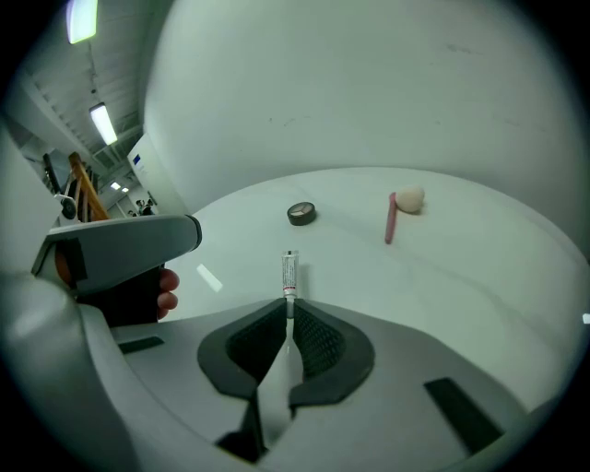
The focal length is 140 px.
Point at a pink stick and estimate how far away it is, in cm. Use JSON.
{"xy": [392, 218], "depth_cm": 18.0}
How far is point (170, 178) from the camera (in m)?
1.850
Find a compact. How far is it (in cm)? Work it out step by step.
Pixel: (300, 214)
Edges: (288, 218), (314, 209)
Size in the image = sqrt((314 - 288)**2 + (218 - 209)**2) = 28 px
Physical size ~ 4.6 cm
Depth = focal length * physical size / size in the image = 140 * 4.6 / 28 = 23.0 cm
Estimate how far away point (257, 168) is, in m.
0.626
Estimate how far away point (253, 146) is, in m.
0.551
